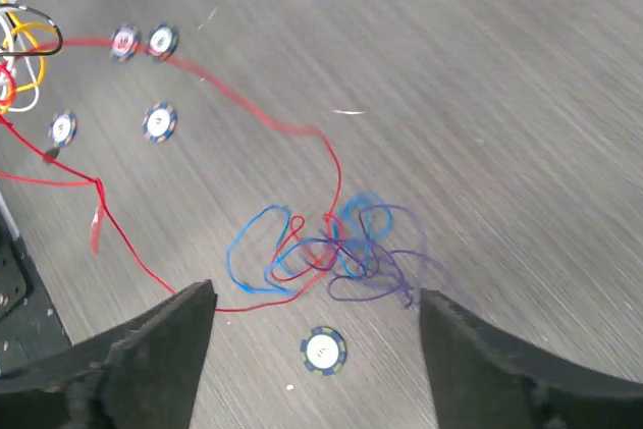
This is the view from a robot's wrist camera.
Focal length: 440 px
To push the small round chip at (x=163, y=40) closer to the poker chip at (x=322, y=346), which way in the camera image should the gripper shove it, left or right? Answer: right
Cropping away the upper part of the picture bit by bit, which of the small round chip at (x=163, y=40) or the poker chip at (x=322, y=346) is the last to remain? Answer: the poker chip
Putting the poker chip at (x=322, y=346) and the small round chip at (x=163, y=40) in a lunchbox without changing their sideways order in the image, on which side does the poker chip at (x=322, y=346) end up: left or right? Answer: right
Scanning the photo from top to bottom, which of the small round chip at (x=163, y=40) or the poker chip at (x=322, y=346) would you reach first? Answer: the small round chip
